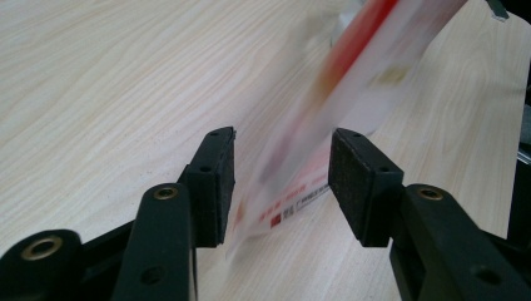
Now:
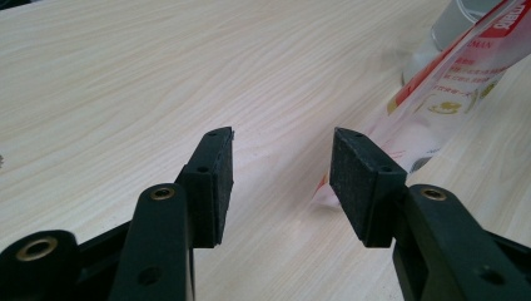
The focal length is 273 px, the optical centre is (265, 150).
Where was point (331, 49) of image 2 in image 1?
[245, 17]
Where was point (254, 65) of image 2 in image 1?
[146, 49]
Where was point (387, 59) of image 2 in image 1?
[313, 23]
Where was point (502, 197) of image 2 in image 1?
[448, 171]
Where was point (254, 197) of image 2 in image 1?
hidden
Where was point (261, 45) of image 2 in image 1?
[154, 21]
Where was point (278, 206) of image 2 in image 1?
hidden
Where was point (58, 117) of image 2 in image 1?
out of view
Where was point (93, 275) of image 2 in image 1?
on the gripper
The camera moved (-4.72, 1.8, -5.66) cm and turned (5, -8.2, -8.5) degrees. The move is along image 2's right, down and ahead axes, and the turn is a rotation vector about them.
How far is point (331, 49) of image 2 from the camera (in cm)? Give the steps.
Match in image 1: (245, 17)
Lens distortion: small
Corrected for the turn = (245, 17) rotated by (-5, 8.2, 8.5) degrees = (302, 46)
Shift in x = 302 − 331 = -29 px
Pixels from centre = 302 − 265 = 37 px
Depth = (focal length × move right − pixels from centre × move ahead) / shift = (273 × (-4.72) − 37 × (-5.66)) / (-29) = (-1288.56 − (-209.42)) / (-29) = -1079.14 / (-29) = 37.2 cm
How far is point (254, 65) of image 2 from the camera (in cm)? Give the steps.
Match in image 1: (146, 49)
Lens distortion: small
Corrected for the turn = (146, 49) rotated by (-5, 8.2, 8.5) degrees = (206, 67)
Shift in x = 206 − 254 = -48 px
Pixels from centre = 206 − 265 = -59 px
Depth = (focal length × move right − pixels from centre × move ahead) / shift = (273 × (-4.72) − (-59) × (-5.66)) / (-48) = (-1288.56 − 333.94) / (-48) = -1622.5 / (-48) = 33.8 cm
